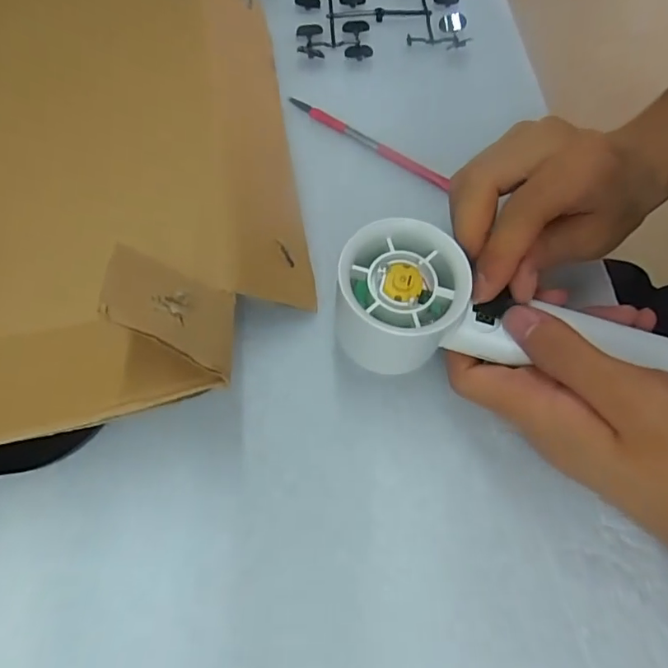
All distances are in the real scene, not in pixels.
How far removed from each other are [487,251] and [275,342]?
0.386 feet

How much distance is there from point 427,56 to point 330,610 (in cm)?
33.7

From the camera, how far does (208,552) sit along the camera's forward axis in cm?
24.6

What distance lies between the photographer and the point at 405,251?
225mm

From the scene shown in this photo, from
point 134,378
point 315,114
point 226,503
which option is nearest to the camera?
point 134,378

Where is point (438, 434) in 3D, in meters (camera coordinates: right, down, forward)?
(0.052, 0.046, 0.259)

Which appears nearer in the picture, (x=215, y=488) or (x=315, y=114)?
(x=215, y=488)

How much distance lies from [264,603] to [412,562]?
0.212 ft

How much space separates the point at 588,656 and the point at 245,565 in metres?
0.146

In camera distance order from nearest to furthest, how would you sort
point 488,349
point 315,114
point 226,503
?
point 488,349
point 226,503
point 315,114

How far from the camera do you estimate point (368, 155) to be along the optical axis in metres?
0.312

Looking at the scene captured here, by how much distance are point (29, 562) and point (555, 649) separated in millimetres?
223

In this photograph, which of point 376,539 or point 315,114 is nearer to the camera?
point 376,539

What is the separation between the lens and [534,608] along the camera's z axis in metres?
0.233

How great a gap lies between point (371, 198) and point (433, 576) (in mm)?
197

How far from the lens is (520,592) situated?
0.772 ft

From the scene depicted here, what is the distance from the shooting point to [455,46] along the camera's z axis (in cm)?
33.9

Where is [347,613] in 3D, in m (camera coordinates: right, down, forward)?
(0.007, 0.113, 0.236)

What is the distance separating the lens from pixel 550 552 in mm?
241

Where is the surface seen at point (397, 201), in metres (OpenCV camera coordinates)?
(0.039, -0.082, 0.301)

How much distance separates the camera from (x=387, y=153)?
1.011 feet

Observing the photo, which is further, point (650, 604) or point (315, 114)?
point (315, 114)

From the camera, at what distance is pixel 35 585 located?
0.798 feet
